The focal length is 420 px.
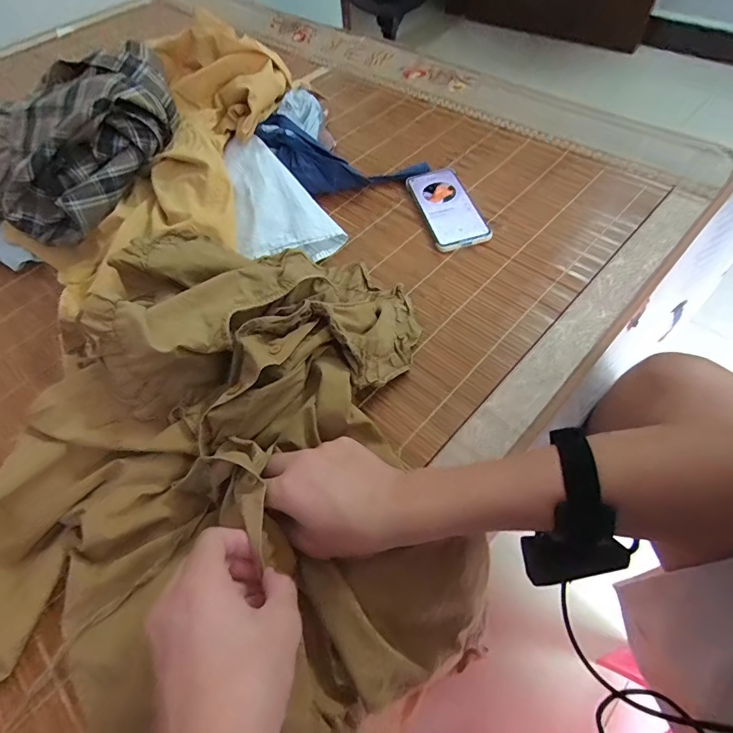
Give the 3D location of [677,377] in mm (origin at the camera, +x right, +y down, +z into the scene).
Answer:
(254, 9, 344)

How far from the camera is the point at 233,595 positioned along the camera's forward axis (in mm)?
246

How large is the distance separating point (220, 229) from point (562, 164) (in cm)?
49.7

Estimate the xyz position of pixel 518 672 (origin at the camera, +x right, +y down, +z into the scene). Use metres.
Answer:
(0.253, 0.508, 0.700)

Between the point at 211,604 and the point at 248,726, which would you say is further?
the point at 211,604

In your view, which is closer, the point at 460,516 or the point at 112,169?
the point at 460,516

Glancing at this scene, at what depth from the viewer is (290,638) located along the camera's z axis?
243 millimetres

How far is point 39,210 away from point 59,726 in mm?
566

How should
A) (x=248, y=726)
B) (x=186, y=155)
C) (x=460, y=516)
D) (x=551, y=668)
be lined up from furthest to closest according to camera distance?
(x=551, y=668) → (x=186, y=155) → (x=460, y=516) → (x=248, y=726)

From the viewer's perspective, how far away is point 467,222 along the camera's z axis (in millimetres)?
563

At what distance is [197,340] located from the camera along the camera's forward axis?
1.199ft

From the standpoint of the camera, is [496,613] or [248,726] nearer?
[248,726]

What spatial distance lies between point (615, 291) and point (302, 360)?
0.368 metres

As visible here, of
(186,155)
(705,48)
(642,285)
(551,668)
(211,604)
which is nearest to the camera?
(211,604)

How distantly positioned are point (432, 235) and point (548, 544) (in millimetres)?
396

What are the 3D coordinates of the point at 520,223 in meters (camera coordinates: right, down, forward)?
(0.209, -0.194, 0.571)

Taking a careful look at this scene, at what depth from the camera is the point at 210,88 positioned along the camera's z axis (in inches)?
23.72

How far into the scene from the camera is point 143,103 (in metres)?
0.527

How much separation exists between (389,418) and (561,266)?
11.52 inches

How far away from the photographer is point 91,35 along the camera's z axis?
1.031 meters

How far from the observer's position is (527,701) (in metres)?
0.683

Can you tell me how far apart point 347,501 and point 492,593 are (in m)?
0.574

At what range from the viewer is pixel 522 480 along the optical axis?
297 millimetres
